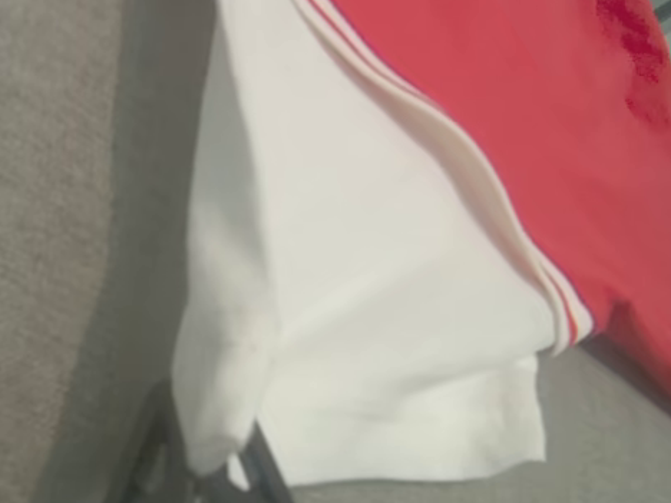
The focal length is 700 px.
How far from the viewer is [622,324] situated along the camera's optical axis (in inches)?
9.47

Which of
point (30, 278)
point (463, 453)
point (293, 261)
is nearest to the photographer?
point (30, 278)

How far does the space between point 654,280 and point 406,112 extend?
13.7 centimetres

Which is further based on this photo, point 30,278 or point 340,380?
point 340,380

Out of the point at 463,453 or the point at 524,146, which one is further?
the point at 524,146

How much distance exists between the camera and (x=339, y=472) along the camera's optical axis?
0.13 metres

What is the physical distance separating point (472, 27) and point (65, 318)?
162mm

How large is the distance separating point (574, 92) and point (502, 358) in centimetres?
13.8

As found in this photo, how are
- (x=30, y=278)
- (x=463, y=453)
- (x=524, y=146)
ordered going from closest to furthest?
(x=30, y=278) < (x=463, y=453) < (x=524, y=146)

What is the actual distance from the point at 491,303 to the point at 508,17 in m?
0.11

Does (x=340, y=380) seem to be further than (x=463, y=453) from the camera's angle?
No

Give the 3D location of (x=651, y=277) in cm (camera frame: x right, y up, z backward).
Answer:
(10.7, -1.0, -26.5)

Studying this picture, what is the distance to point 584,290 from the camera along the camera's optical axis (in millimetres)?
216

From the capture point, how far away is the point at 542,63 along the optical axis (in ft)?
0.85

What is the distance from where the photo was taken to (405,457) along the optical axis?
14.3 centimetres

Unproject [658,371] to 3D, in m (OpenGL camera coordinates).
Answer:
(0.107, -0.041, -0.253)

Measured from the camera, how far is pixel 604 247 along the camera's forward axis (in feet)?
0.79

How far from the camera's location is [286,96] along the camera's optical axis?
0.485 feet

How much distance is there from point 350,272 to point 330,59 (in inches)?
2.00

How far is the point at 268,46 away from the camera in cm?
14.9

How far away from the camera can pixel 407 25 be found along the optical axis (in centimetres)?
19.1

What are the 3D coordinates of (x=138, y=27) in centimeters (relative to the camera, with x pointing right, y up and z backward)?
(-3.6, 4.1, -13.2)

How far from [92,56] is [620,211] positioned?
0.653 ft
